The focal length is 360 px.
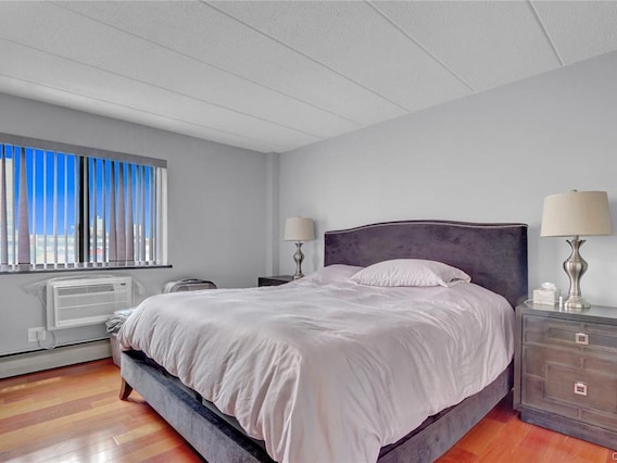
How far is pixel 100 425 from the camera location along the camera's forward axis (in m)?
2.20

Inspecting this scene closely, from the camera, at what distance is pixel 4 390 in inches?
108

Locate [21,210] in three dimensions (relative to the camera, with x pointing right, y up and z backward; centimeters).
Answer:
(-241, 18, -314)

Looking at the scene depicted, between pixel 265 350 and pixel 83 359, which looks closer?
pixel 265 350

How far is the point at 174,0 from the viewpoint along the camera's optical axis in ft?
5.92

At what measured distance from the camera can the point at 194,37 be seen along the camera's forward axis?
6.93 ft

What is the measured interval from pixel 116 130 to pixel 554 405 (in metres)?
4.11

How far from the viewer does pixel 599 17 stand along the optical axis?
188 cm

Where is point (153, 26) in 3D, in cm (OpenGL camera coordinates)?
(-85, 112, -201)

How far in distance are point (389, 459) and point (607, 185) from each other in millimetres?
2167

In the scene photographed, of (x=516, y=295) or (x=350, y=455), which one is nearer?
(x=350, y=455)

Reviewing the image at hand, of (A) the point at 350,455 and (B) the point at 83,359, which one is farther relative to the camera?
(B) the point at 83,359

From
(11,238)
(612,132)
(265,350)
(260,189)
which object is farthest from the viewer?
(260,189)

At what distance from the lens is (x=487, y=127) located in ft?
9.23

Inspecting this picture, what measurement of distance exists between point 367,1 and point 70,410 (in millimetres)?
3020

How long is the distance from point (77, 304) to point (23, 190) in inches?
42.1

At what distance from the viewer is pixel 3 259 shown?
3.06 meters

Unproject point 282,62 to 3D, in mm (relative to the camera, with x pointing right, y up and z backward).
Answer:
(-165, 1112, -2387)

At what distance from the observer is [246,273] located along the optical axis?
15.1 feet

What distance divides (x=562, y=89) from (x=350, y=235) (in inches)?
83.1

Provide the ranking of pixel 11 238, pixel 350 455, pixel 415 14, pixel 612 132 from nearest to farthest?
pixel 350 455 → pixel 415 14 → pixel 612 132 → pixel 11 238

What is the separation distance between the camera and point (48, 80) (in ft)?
8.91

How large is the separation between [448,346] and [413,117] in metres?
2.28
